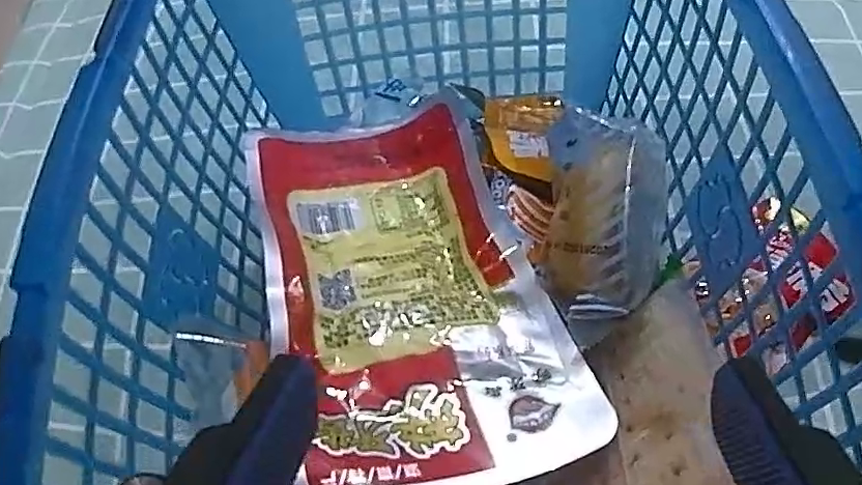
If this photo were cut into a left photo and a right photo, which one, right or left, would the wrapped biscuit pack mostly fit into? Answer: right
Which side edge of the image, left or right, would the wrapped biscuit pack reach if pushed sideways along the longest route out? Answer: left
